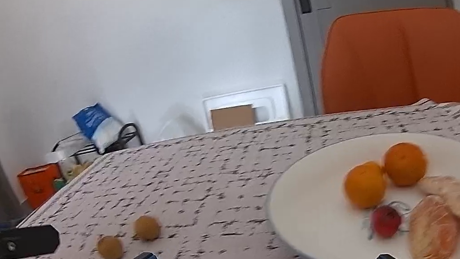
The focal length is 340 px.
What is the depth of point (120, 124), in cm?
193.9
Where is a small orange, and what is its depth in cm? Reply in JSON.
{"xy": [405, 161], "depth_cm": 28.9}
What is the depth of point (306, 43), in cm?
160.9
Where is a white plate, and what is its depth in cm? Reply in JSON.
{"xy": [311, 214], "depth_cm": 28.8}
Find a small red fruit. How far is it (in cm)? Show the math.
Position in the image: (385, 224)
Endpoints: (378, 235), (392, 206)
Span in pixels = √((392 − 378)² + (235 − 206)²) = 32 px
Real span ≈ 2.4 cm
Distance from the camera = focal length × real span / span in pixels = 340 × 2.4 / 32 = 25.5 cm
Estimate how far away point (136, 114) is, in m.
1.957
